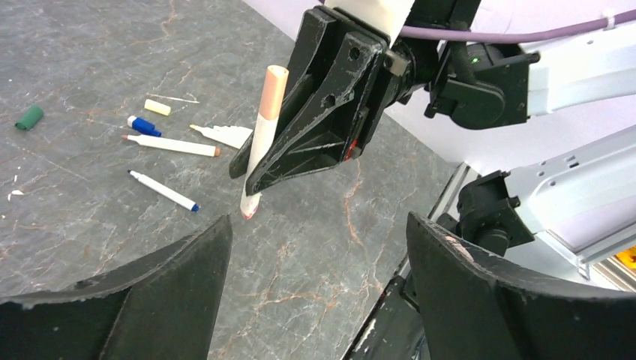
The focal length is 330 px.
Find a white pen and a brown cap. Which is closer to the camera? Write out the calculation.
White pen: at (153, 184), depth ≈ 35.4 cm
Brown cap: at (277, 74), depth ≈ 17.9 cm
Depths: 17.9 < 35.4
Closer to the camera: brown cap
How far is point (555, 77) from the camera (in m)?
0.26
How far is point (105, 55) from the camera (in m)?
0.46
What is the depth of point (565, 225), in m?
0.63
